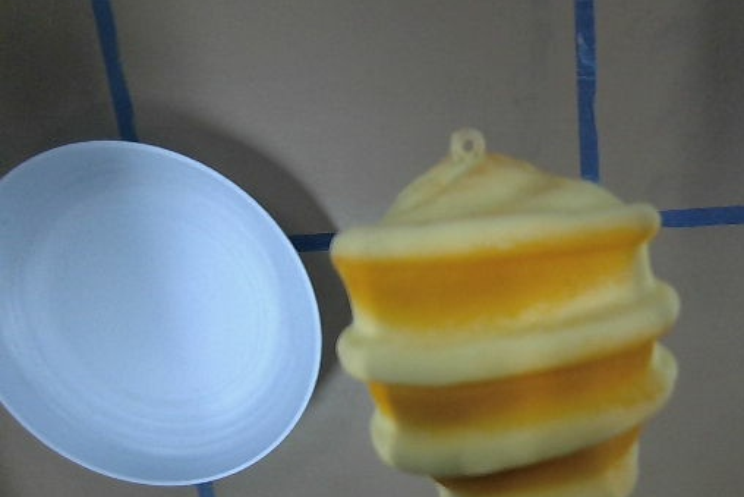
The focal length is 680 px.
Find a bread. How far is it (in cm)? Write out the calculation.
Location: (507, 365)
Opposite edges: (339, 272), (656, 409)
Apparent size = √((656 - 339)² + (409 - 272)²) = 345 px
Actual size ≈ 5.5 cm
Distance from the camera = focal length × actual size / apparent size = 680 × 5.5 / 345 = 10.8 cm
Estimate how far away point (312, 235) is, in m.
0.378
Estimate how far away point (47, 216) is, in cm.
36.9
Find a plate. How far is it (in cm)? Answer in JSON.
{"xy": [147, 314], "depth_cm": 39.3}
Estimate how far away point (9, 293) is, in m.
0.381
